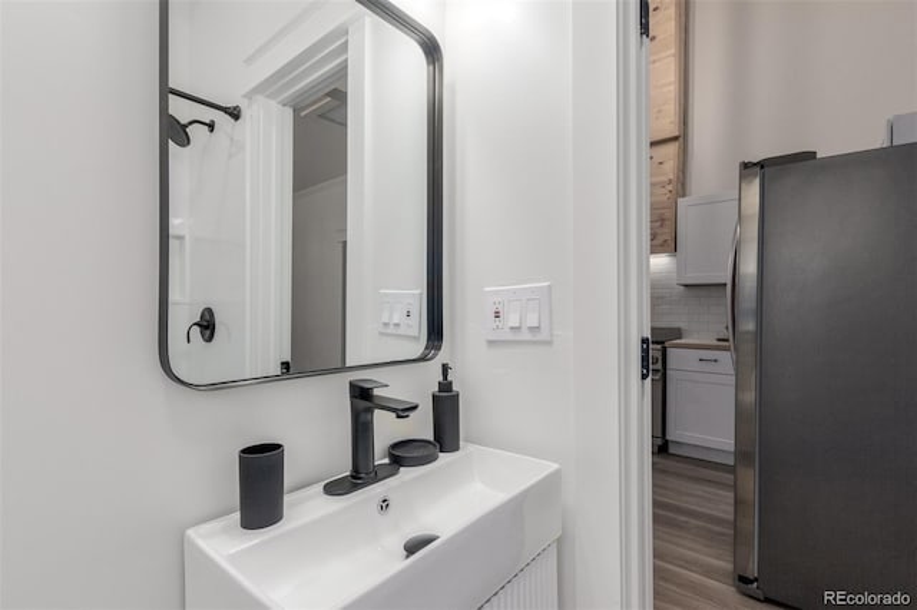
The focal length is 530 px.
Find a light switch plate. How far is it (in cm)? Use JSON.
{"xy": [517, 312], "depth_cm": 112.0}
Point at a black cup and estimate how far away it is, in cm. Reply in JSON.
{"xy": [261, 486], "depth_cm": 80.4}
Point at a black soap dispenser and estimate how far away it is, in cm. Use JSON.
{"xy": [446, 414], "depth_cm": 112.0}
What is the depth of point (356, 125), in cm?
108.8
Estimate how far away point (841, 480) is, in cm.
141.6
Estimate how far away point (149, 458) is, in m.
0.772
